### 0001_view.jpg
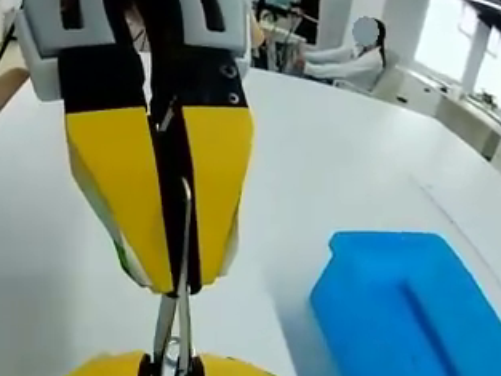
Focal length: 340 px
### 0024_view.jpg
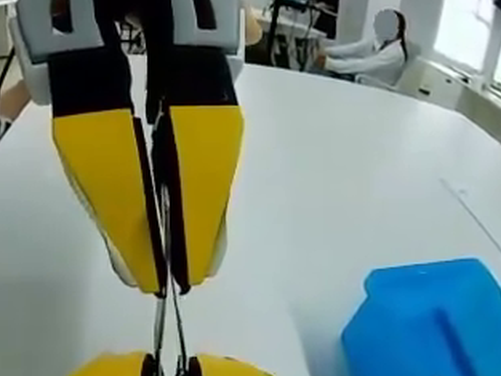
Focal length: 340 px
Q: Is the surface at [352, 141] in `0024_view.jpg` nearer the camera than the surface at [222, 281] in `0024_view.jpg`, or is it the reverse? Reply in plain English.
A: The surface at [222, 281] in `0024_view.jpg`, by the look of it.
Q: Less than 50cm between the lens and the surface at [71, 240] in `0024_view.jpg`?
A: Yes
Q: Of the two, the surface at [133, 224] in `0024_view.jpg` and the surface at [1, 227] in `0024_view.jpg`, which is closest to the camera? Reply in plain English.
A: The surface at [133, 224] in `0024_view.jpg` is nearer.
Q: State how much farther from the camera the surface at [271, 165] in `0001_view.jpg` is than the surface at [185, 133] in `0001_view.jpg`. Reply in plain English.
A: Close to 28.6cm.
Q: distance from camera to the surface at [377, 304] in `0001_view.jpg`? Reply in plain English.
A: 16.1cm.
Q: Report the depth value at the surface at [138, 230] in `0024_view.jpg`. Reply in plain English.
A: 7.5cm, roughly.
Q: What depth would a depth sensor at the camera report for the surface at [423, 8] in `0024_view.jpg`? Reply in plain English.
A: Maybe 347.2cm.
